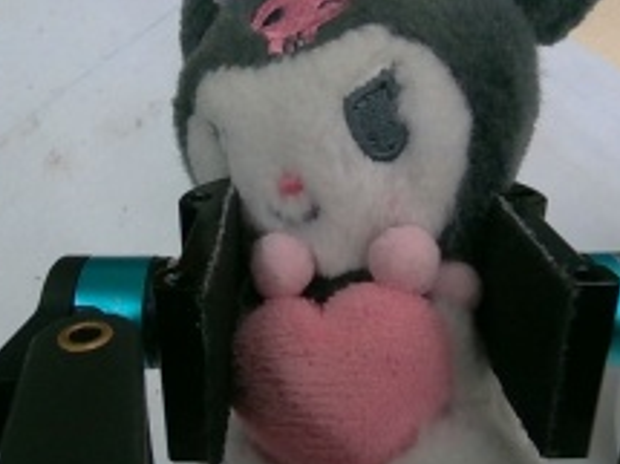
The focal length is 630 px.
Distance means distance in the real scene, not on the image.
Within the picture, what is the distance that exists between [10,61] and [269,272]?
39.3cm

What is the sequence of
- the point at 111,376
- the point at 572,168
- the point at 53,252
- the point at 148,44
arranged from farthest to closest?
the point at 148,44
the point at 53,252
the point at 572,168
the point at 111,376

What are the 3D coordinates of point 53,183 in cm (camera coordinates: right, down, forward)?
(-14.9, -2.9, 35.9)

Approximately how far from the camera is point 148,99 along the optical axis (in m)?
0.374

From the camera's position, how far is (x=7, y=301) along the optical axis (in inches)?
13.02

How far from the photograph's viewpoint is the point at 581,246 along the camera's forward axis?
11.35 inches

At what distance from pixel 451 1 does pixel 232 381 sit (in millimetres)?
59

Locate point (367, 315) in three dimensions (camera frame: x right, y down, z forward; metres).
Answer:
(0.007, 0.011, 0.083)

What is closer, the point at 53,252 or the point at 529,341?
the point at 529,341

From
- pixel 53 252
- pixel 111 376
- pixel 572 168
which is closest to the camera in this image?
pixel 111 376

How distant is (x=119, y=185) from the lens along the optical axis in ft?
1.149

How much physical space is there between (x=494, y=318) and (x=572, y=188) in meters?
0.235

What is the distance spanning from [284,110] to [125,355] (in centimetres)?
3.9

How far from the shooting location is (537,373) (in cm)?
8.0

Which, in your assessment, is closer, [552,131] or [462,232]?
[462,232]

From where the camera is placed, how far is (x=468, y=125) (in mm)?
87

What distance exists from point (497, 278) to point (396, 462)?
2.9cm

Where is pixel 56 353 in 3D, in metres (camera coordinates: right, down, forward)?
(-0.027, 0.013, 0.065)

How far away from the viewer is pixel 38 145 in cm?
37.3

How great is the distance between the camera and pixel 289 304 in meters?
0.086

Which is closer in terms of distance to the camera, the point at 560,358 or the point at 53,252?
the point at 560,358

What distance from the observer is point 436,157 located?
8.7 cm
